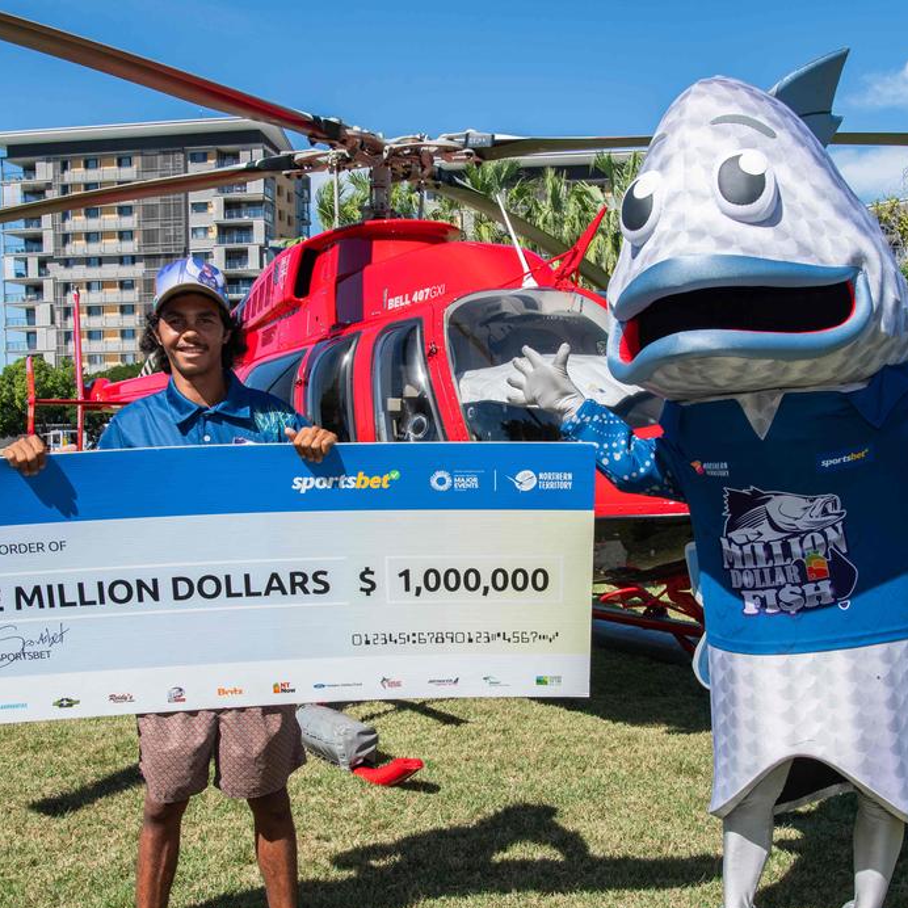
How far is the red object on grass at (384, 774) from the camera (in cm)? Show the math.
Edges: (355, 776), (423, 761)
Actual size ≈ 30.4 cm
Size in pixels = sqrt((423 - 355)^2 + (776 - 761)^2) = 70 px
Focal length ≈ 1080 px
Distance = focal length * actual size / size in pixels = 1080 * 30.4 / 70 = 469.0 cm
